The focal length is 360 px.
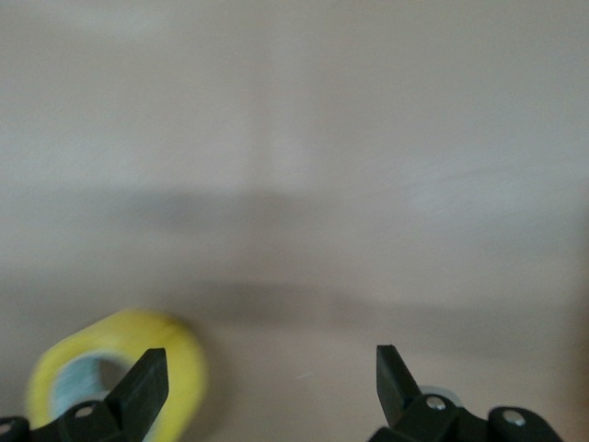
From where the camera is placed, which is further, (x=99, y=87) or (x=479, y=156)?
(x=99, y=87)

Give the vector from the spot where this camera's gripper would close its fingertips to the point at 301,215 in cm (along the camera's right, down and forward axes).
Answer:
(1.5, -6.5, 10.9)

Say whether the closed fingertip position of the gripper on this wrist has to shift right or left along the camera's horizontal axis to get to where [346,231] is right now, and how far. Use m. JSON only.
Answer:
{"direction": "right", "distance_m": 0.049}

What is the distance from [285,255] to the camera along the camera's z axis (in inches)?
10.84

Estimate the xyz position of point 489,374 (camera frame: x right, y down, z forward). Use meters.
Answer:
(0.145, 0.114, 0.265)

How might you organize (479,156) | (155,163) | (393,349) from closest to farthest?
(393,349)
(479,156)
(155,163)

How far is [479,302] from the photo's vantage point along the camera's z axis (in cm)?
26.4

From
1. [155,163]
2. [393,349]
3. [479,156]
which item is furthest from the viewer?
[155,163]

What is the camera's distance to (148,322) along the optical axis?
0.882 feet

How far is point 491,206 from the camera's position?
0.260 metres

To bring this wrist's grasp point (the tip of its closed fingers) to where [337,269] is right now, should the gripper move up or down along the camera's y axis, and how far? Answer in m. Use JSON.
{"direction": "up", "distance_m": 0.024}

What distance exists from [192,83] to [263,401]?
0.257 meters

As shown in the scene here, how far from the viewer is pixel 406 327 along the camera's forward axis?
0.269 m

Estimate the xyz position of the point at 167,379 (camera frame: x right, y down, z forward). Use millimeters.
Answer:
(-55, 67, 152)

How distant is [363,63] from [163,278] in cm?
22.7

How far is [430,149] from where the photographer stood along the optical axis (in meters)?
0.262

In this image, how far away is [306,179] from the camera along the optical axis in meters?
0.271

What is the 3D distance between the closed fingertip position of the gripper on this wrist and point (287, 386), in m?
0.135

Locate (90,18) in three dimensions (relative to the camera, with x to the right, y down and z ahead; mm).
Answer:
(-164, -162, 281)

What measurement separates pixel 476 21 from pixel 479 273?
0.600 feet

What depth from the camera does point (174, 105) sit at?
0.278 meters

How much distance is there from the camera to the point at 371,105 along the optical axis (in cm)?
26.4

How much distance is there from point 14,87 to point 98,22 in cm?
8.9

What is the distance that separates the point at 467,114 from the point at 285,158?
0.138 meters

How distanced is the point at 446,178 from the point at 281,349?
18.1cm

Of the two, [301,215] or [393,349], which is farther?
[301,215]

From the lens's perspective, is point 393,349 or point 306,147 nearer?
point 393,349
